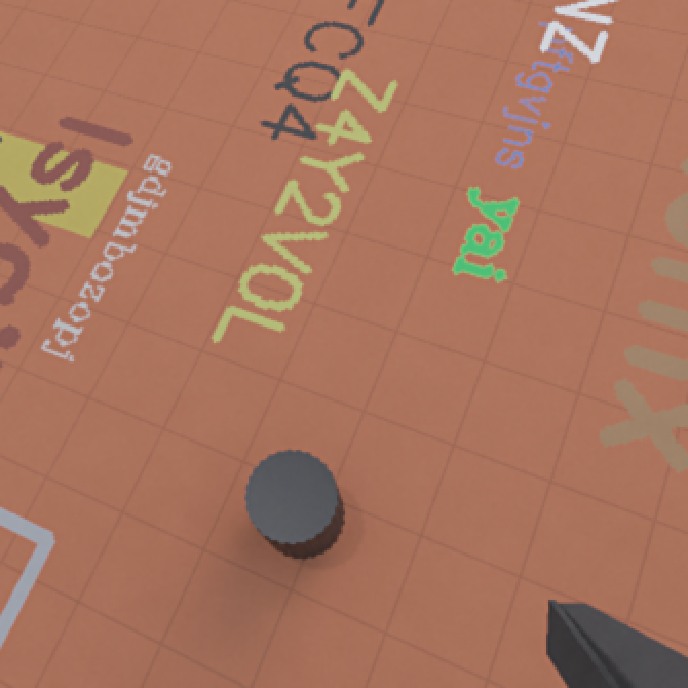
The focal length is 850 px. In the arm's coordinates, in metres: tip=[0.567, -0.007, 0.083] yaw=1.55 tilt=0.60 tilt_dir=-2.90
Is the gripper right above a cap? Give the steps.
Cap: pixel (294, 504)
Going straight down, the gripper lands at: (318, 658)
Offset right in the picture ≈ -0.003 m
Offset up in the picture ≈ 0.028 m
Picture right, in the arm's axes = (cos(yaw), sin(yaw)) = (cos(1.55), sin(1.55)) = (0.021, 1.000)
Picture up, in the arm's axes = (-sin(yaw), cos(yaw)) = (-1.000, 0.021)
Move = offset right * picture right + offset up * picture up = -0.003 * (0.021, 1.000) + 0.028 * (-1.000, 0.021) = (-0.028, -0.002) m
New position = tip + move = (0.567, -0.007) + (-0.028, -0.002) = (0.539, -0.009) m
Length of the move = sqrt((-0.028)^2 + (-0.002)^2) = 0.028 m
Lined up (within 0.02 m)? 0.028 >= 0.02, so no
